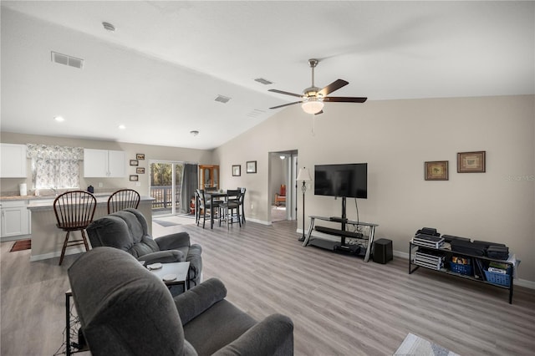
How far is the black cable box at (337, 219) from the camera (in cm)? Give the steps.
Edge pixels: (328, 218), (348, 220)
Physical size ≈ 35.9 cm
Size in pixels = sqrt((348 - 328)^2 + (220 - 218)^2) = 20 px
Focal length ≈ 240 px
Depth = focal length * physical size / size in pixels = 240 * 35.9 / 20 = 430.8 cm
